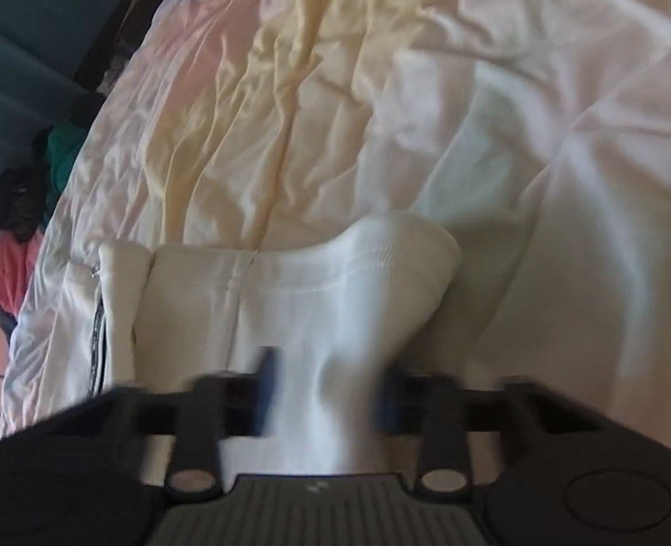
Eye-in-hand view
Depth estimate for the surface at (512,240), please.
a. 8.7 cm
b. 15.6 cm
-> b
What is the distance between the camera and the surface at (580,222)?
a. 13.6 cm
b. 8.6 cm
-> a
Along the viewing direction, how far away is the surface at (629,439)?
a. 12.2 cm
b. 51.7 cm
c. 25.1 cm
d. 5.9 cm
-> d
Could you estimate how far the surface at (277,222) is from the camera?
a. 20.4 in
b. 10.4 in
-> b
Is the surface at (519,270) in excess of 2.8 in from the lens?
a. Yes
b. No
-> a
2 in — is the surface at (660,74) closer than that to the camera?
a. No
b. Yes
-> a
